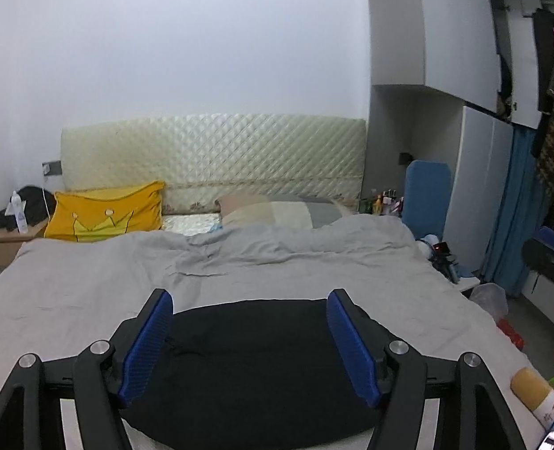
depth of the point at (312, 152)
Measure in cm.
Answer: About 147.6 centimetres
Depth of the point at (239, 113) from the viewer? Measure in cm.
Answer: About 137.6 centimetres
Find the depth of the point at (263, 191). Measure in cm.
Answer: About 149.3 centimetres
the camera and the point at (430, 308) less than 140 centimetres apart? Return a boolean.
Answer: True
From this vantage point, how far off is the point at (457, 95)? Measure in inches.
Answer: About 42.7 inches
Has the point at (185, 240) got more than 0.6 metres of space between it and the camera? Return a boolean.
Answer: True
